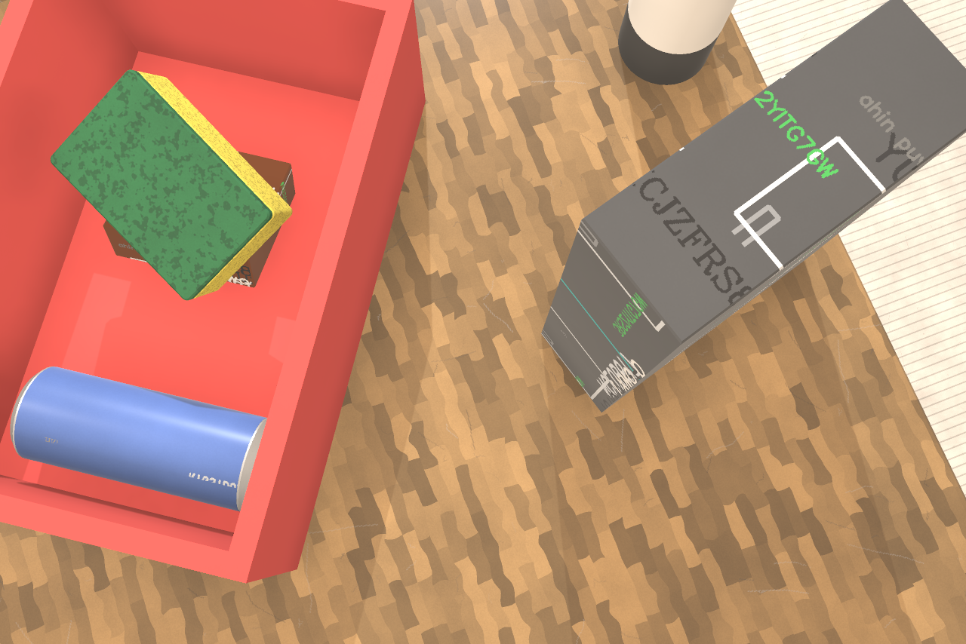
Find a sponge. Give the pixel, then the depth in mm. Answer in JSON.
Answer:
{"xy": [170, 184], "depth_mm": 465}

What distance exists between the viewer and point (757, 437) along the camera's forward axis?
542 millimetres

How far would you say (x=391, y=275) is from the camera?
56.1 cm

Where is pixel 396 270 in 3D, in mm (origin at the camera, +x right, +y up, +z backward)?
(-53, 32, -562)

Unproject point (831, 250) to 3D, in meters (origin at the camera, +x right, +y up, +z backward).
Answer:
(0.217, 0.044, -0.567)

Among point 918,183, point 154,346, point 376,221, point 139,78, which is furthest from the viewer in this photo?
point 918,183

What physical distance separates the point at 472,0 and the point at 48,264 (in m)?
0.314

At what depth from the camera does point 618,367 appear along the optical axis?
0.438 m

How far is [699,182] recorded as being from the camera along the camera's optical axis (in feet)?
1.137

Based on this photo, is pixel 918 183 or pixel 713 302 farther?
pixel 918 183

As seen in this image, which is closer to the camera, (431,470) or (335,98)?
(431,470)

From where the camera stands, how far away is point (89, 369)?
1.784ft

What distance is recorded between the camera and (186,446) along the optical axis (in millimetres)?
482

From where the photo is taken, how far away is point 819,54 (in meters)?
0.359

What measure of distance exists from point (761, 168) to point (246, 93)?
360 mm

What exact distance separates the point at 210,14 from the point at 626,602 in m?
0.410

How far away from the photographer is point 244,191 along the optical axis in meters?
0.462

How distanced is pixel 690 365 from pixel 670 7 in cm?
20.8
